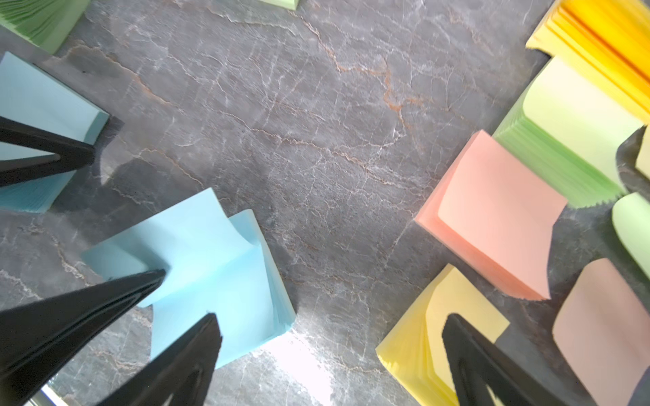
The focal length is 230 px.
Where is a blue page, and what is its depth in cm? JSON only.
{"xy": [186, 241], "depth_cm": 13.7}
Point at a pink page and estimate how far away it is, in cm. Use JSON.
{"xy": [601, 327], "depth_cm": 16.3}
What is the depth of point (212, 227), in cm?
13.8
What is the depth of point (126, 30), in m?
0.175
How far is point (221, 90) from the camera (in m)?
0.173
